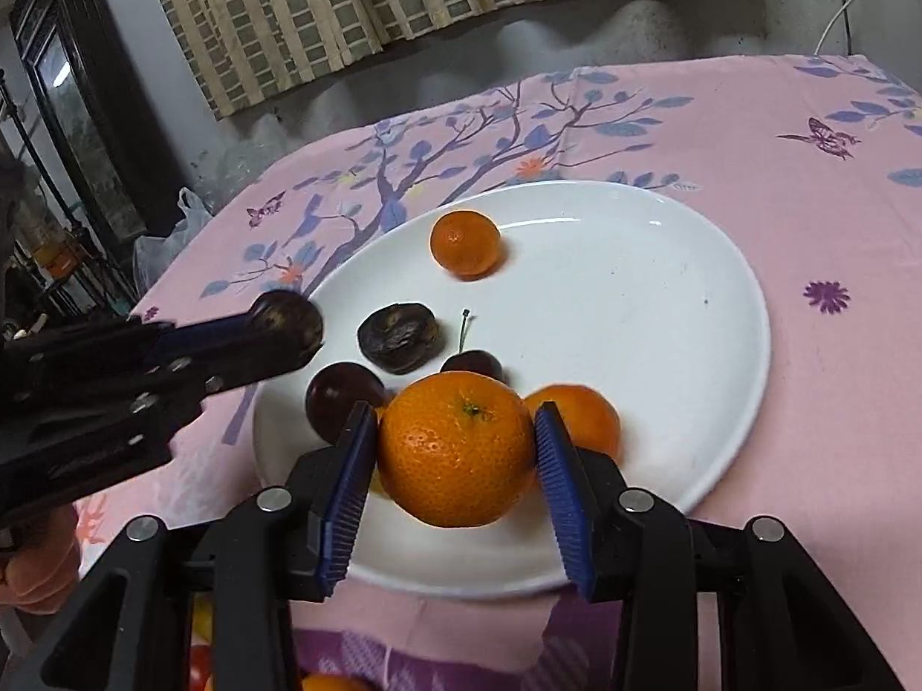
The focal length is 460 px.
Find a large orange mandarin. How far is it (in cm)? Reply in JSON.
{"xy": [455, 447], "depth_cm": 10.8}
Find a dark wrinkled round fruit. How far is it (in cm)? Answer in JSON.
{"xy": [396, 337], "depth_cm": 23.4}
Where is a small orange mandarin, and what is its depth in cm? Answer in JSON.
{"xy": [464, 243], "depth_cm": 27.5}
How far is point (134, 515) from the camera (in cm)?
23.2
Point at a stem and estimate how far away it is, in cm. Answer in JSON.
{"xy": [464, 332], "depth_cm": 25.7}
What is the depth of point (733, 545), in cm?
6.7
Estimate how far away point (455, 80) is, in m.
0.991
